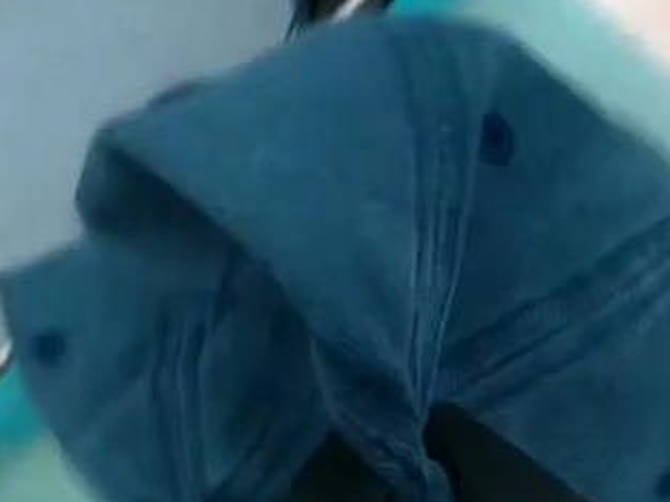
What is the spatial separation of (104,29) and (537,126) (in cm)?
126.7

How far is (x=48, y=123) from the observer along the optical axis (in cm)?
121.4

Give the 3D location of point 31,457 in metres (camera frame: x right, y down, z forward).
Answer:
(-0.106, 0.072, 0.238)

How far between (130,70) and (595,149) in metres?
1.215

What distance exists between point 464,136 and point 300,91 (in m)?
0.027

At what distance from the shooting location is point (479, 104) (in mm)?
119

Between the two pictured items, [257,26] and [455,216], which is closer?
[455,216]

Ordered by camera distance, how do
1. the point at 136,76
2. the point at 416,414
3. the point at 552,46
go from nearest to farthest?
the point at 416,414 → the point at 552,46 → the point at 136,76

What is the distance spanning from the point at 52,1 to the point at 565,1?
124.4cm

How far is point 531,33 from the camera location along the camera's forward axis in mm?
235

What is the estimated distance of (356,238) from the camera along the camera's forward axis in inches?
3.92

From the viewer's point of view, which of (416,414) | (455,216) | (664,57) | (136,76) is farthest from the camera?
(136,76)

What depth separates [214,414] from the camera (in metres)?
0.123

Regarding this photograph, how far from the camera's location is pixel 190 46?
1242mm

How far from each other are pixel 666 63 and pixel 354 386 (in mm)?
263

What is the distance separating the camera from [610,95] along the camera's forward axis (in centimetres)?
22.9

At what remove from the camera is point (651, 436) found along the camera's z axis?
120mm

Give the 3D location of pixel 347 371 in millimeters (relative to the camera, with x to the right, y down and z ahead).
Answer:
(2, 16, 90)

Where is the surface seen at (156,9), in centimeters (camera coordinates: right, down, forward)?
(-31.6, -42.4, 126.0)

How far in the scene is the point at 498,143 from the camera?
12.0 centimetres

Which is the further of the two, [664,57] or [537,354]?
[664,57]

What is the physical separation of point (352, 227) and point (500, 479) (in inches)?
1.62
